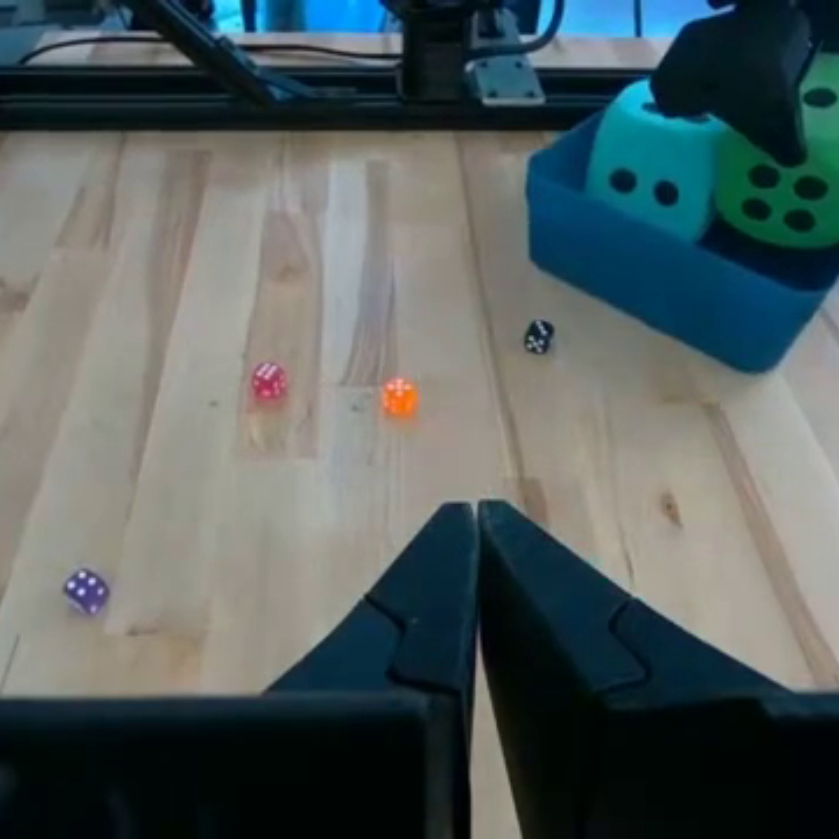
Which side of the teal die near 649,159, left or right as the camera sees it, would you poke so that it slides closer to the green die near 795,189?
left
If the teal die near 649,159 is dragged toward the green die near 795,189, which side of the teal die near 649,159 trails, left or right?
left
